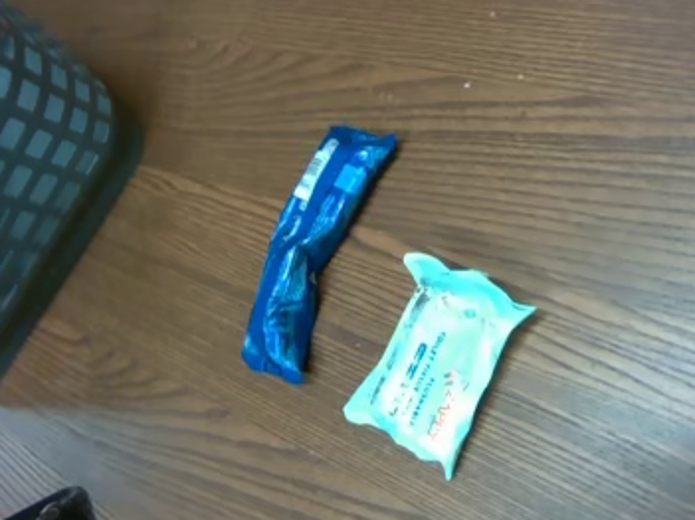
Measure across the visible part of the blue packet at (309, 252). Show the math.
Actual size: about 18.3 cm
Edges: (263, 371), (357, 131)
Apparent size = sqrt((357 - 263)^2 + (371 - 131)^2) = 258 px
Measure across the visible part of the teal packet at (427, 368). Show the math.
Actual size: about 11.6 cm
Edges: (393, 438), (475, 271)
Apparent size = sqrt((475 - 393)^2 + (438 - 271)^2) = 186 px
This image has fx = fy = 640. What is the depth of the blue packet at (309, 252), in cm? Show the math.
Depth = focal length * actual size / apparent size = 640 * 18.3 / 258 = 45.4 cm
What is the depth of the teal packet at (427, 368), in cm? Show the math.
Depth = focal length * actual size / apparent size = 640 * 11.6 / 186 = 39.9 cm
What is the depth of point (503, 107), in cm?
42.9
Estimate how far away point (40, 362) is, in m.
0.601
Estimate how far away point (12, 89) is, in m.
0.485
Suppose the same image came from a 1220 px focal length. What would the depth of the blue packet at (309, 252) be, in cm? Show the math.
Depth = focal length * actual size / apparent size = 1220 * 18.3 / 258 = 86.5 cm
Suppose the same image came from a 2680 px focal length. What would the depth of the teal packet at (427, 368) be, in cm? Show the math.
Depth = focal length * actual size / apparent size = 2680 * 11.6 / 186 = 167.1 cm
